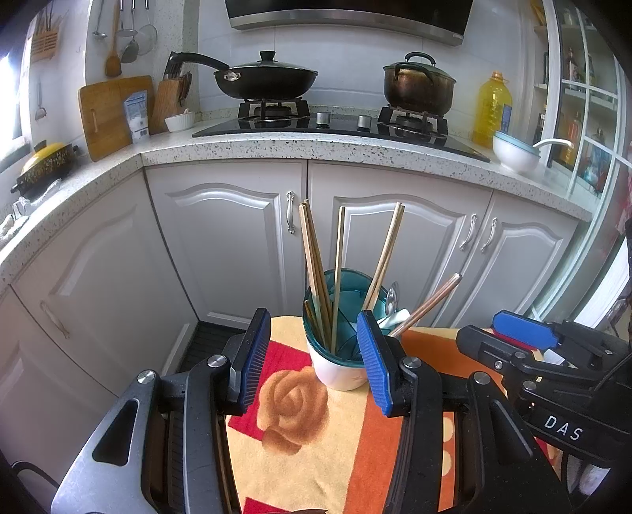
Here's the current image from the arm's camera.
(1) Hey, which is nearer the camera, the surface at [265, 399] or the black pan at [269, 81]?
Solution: the surface at [265, 399]
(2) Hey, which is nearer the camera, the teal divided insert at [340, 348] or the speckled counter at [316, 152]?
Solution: the teal divided insert
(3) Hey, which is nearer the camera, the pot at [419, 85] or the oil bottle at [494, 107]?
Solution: the pot
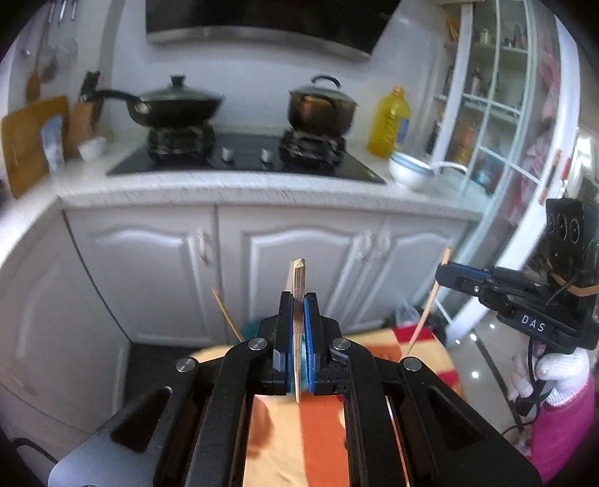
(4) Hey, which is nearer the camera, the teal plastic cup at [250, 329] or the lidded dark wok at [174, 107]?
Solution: the lidded dark wok
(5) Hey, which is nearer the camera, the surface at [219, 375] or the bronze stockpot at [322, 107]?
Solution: the surface at [219, 375]
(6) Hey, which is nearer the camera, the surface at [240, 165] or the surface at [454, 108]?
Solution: the surface at [240, 165]
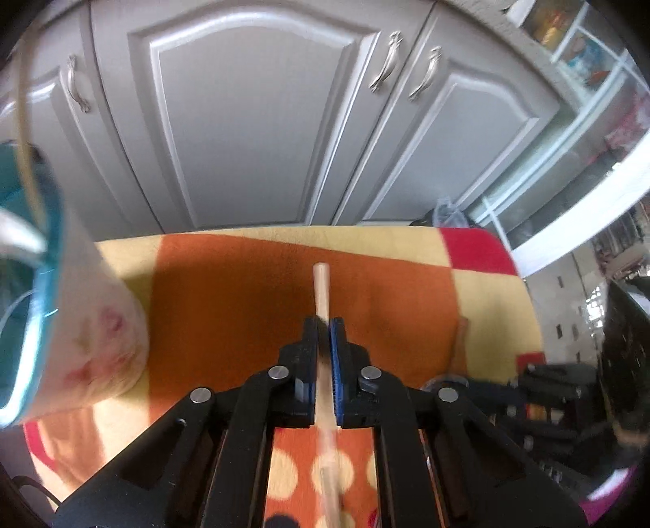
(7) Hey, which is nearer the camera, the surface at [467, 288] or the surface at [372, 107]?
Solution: the surface at [467, 288]
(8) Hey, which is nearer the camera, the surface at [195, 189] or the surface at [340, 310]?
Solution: the surface at [340, 310]
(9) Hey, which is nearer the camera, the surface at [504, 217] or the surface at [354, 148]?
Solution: the surface at [354, 148]
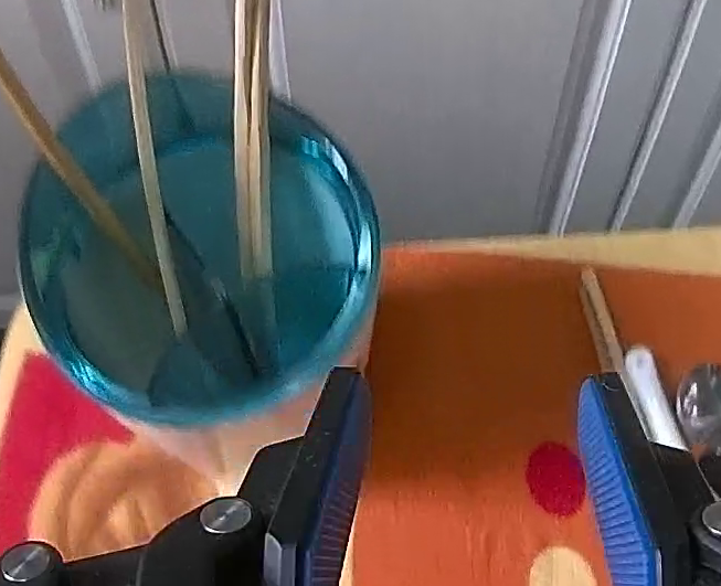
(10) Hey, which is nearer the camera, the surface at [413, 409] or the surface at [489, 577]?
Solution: the surface at [489, 577]
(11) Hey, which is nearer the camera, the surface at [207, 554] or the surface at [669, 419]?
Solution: the surface at [207, 554]
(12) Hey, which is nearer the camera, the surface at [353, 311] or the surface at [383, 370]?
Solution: the surface at [353, 311]
